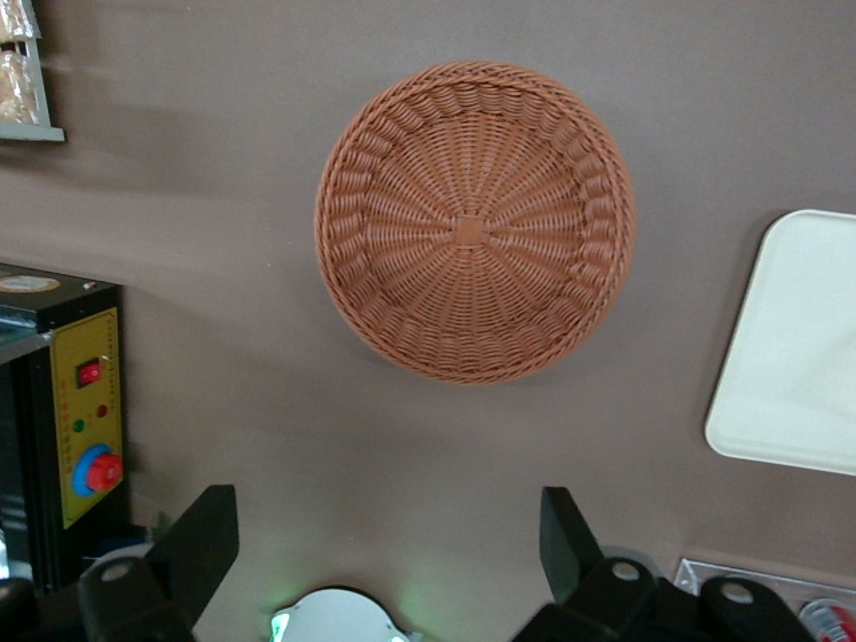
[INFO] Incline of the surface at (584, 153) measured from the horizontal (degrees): 64
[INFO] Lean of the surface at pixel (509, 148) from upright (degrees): 89
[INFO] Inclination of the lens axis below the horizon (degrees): 73
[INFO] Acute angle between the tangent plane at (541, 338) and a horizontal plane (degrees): 56
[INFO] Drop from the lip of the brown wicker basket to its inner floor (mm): 48
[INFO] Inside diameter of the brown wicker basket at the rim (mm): 274
